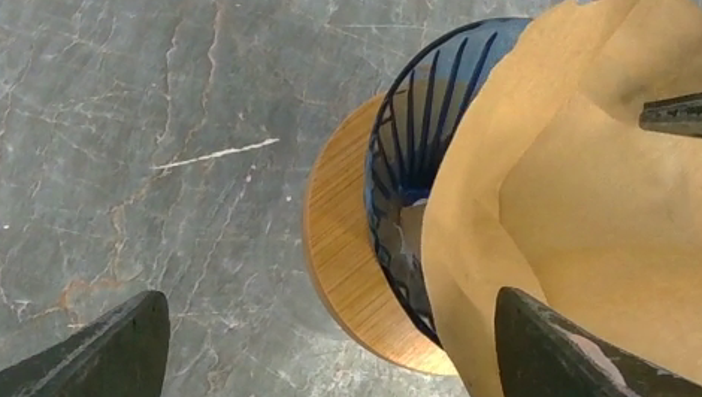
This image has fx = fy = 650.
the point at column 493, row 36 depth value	6.9 inches
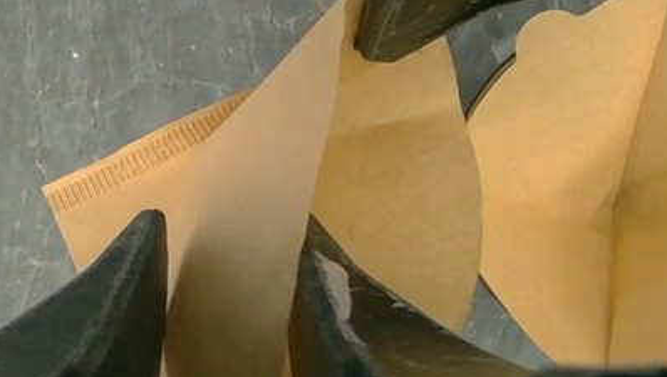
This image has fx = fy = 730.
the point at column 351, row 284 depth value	4.0 inches
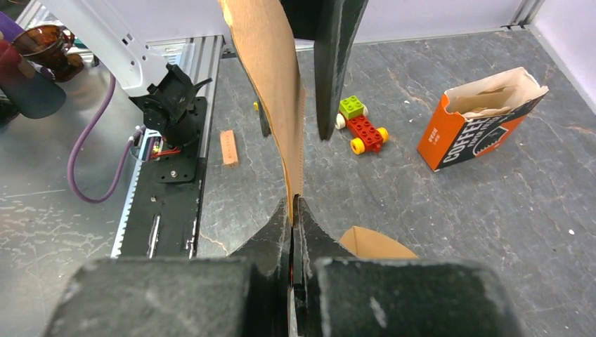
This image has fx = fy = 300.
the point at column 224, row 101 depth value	24.5 inches
